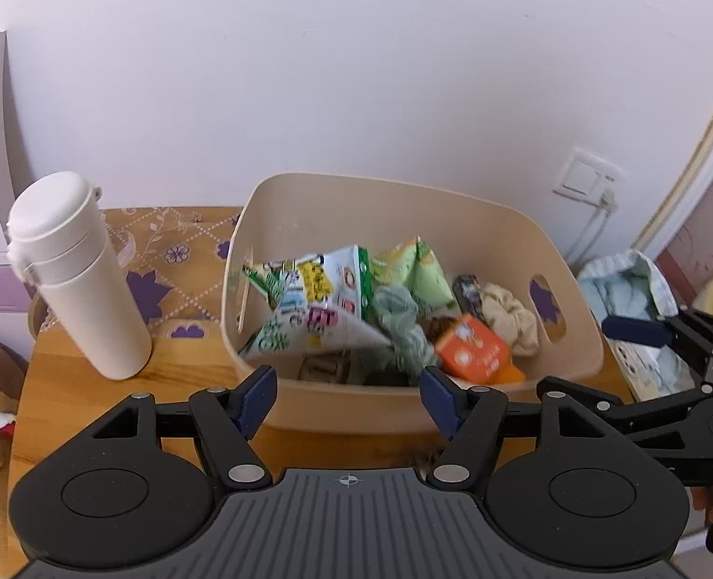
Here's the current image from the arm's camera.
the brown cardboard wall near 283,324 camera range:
Brown cardboard wall not found.
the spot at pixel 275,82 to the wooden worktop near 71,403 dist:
37.7 centimeters.
